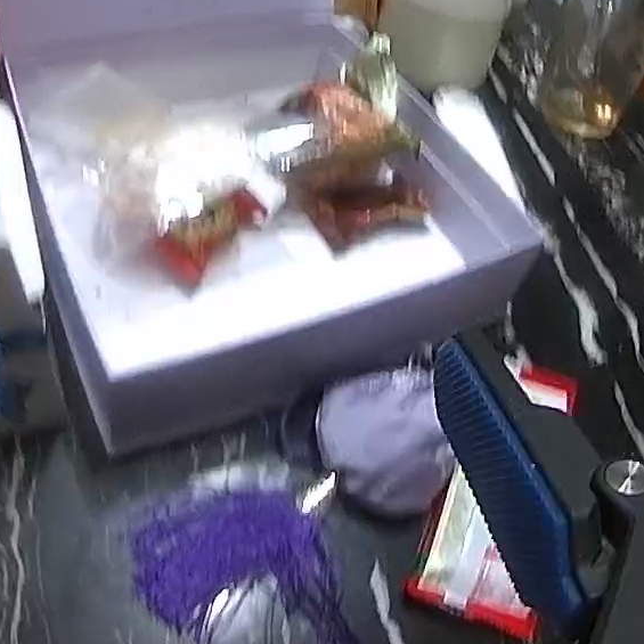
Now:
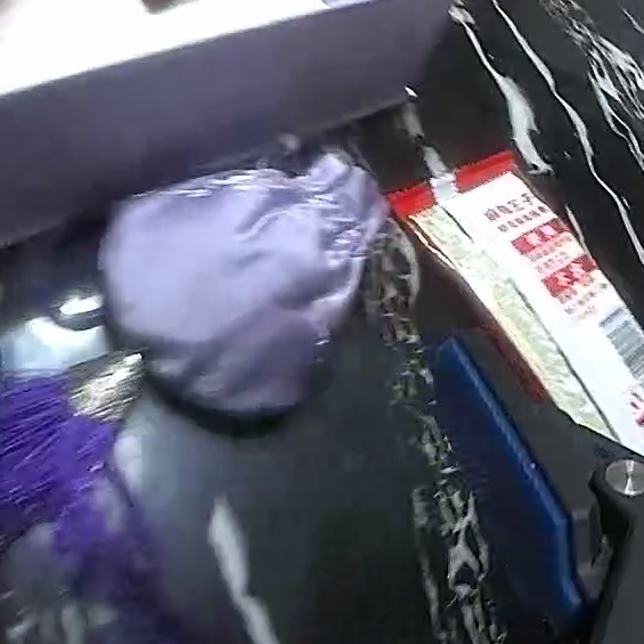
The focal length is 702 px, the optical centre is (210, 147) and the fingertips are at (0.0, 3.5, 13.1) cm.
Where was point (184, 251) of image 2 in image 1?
[363, 420]
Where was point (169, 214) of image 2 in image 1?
[355, 399]
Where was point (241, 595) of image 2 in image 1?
[385, 619]
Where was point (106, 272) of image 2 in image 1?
[316, 432]
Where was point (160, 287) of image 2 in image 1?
[348, 441]
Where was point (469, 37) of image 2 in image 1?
[554, 260]
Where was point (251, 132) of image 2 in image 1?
[404, 342]
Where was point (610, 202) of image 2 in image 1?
out of view
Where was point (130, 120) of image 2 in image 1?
[335, 343]
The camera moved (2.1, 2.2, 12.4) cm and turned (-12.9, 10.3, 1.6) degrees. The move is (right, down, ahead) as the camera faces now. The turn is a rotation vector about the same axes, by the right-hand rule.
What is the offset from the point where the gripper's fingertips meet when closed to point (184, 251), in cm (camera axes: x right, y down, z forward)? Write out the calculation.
Match in image 1: (363, 420)
Lens distortion: too large to triangulate
Depth ≈ 16.4 cm
Right of the camera = (x - centre x) · depth / focal length = (184 - 210) · 16.4 / 702 = -0.6 cm
Down from the camera = (y - centre y) · depth / focal length = (251 - 147) · 16.4 / 702 = 2.4 cm
Offset = (right, down, depth) - fingertips = (-0.6, 2.4, 16.4) - (0.0, 3.5, 13.1) = (-0.6, -1.1, 3.3) cm
Is that point where the fingertips would close? no
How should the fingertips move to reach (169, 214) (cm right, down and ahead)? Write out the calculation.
Match in image 1: (355, 399)
Lens distortion: too large to triangulate
Depth ≈ 17.1 cm
Right of the camera = (x - centre x) · depth / focal length = (169 - 210) · 17.1 / 702 = -1.0 cm
Down from the camera = (y - centre y) · depth / focal length = (214 - 147) · 17.1 / 702 = 1.6 cm
Offset = (right, down, depth) - fingertips = (-1.0, 1.6, 17.1) - (0.0, 3.5, 13.1) = (-1.0, -1.9, 4.0) cm
Is that point where the fingertips would close? no
